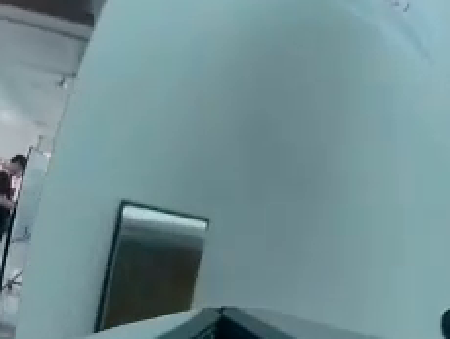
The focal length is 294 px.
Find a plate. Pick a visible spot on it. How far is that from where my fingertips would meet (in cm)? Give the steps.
Where the fingertips would meet: at (227, 306), depth ~ 11.0 cm
Plate: at (153, 269), depth ~ 20.7 cm
Ahead = object depth - fingertip depth = 20.7 - 11.0 = 9.7 cm
Right of the fingertips ~ -4.7 cm
Down from the fingertips ~ 1.9 cm
Distance = sqrt(ahead**2 + right**2 + down**2) = sqrt(9.7**2 + (-4.7)**2 + 1.9**2) = 10.9 cm
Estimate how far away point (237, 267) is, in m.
0.235
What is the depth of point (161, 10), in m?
0.234
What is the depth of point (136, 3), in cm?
22.7
